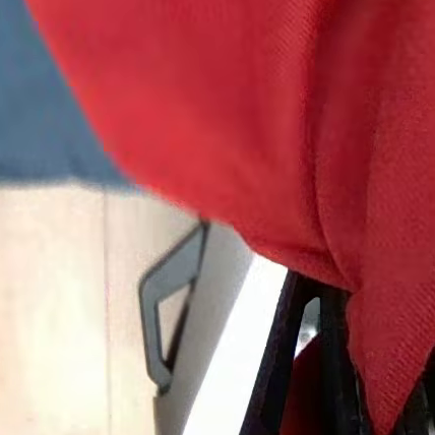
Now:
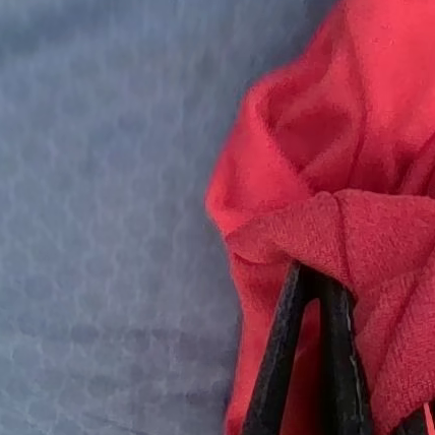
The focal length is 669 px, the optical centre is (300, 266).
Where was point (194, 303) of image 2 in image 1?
out of view
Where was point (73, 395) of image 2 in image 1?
out of view
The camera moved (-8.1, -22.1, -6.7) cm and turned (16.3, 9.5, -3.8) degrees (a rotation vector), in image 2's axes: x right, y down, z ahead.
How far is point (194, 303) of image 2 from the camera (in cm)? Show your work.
Same point in image 1: out of view, so can't triangulate
Depth ≈ 17.2 cm
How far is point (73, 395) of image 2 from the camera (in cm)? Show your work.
Same point in image 1: out of view, so can't triangulate
Depth ≈ 17.1 cm
